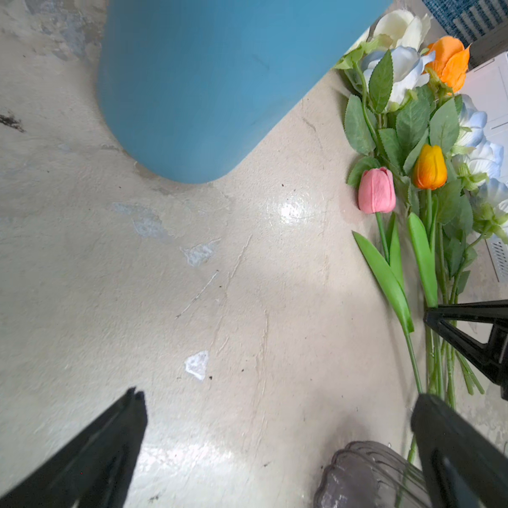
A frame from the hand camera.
Which ways, and how much each, should the gripper shift so its fingertips land on the pink tulip seen at (376,189), in centimeters? Return JSON. Use signs: + is left and down and forward.
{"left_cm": -9.1, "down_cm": -1.1, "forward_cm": 20.6}
Would the stem seen at (379,217) remain out ahead of the end effector after it moves 10 cm forward? Return JSON.
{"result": true}
Teleop check — nudging the hand 8 cm forward, would it still be short of the blue vase seen at (207,69)? Return JSON.
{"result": false}
What lateral correction lines the TCP up with the blue vase seen at (207,69), in centimeters? Return JSON. Count left as positive.
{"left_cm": 2.8}
